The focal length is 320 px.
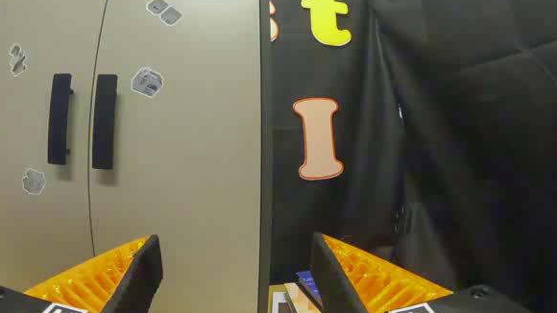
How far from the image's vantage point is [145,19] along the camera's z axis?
15.35 inches

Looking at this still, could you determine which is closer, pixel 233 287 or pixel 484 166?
pixel 233 287

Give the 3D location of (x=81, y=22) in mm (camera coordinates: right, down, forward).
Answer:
(-305, -227, 366)

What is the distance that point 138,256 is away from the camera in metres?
0.128

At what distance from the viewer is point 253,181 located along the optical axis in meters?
0.433

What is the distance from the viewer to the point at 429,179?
89.5cm

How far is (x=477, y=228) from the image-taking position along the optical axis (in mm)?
711

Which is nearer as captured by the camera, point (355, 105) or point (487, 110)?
point (487, 110)

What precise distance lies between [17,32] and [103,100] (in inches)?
9.53

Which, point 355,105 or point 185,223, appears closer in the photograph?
point 185,223

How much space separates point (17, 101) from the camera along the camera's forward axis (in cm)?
34.8

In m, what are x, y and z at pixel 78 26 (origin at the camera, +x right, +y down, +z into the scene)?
(-0.308, -0.220, 0.365)

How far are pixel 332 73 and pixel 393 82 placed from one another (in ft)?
0.843

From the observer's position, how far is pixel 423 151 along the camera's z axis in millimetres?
900

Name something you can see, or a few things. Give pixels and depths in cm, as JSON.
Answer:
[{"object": "pale grey double-door shoe cabinet", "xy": [180, 141], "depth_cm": 41.0}]

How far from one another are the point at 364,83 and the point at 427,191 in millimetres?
542

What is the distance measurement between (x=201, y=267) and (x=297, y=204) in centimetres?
71.8

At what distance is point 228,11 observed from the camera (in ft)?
1.368
